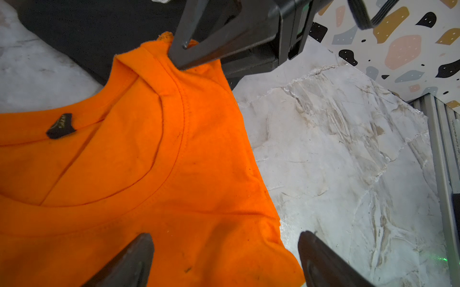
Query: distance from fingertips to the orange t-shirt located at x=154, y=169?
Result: 73 mm
